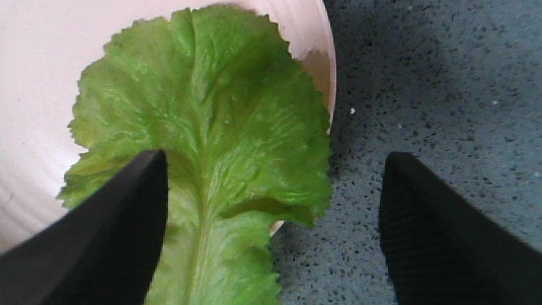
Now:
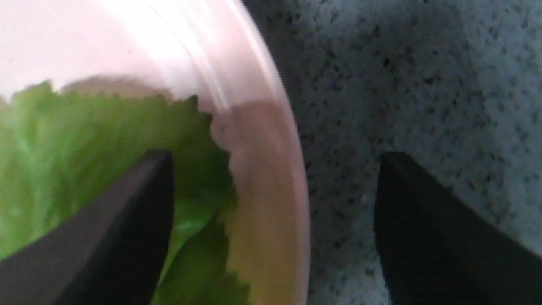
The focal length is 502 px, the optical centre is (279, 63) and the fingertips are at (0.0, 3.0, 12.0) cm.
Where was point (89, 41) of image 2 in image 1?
out of view
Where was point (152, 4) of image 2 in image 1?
out of view
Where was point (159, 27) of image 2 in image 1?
out of view
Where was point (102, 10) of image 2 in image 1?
out of view
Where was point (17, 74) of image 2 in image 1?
[170, 3]
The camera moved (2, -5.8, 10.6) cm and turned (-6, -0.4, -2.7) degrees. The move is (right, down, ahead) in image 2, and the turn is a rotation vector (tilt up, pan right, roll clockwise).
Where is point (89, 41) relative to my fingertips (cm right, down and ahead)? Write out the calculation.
In image 1: out of view, so can't triangulate
Estimated depth ~ 13.3 cm
Right of the camera = (x - centre x) * depth / focal length = (89 - 279) * 13.3 / 502 = -5.0 cm
Down from the camera = (y - centre y) * depth / focal length = (41 - 63) * 13.3 / 502 = -0.6 cm
From the fingertips = (right, down, depth) - fingertips = (-5.0, -0.6, 13.3) - (0.0, 3.0, 12.0) = (-5.0, -3.6, 1.3) cm
Is that point where the fingertips would close? no
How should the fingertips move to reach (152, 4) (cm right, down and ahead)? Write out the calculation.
In image 1: out of view, so can't triangulate
Estimated depth ~ 12.3 cm
Right of the camera = (x - centre x) * depth / focal length = (152 - 279) * 12.3 / 502 = -3.1 cm
Down from the camera = (y - centre y) * depth / focal length = (4 - 63) * 12.3 / 502 = -1.4 cm
From the fingertips = (right, down, depth) - fingertips = (-3.1, -1.4, 12.3) - (0.0, 3.0, 12.0) = (-3.1, -4.4, 0.3) cm
Is that point where the fingertips would close? no
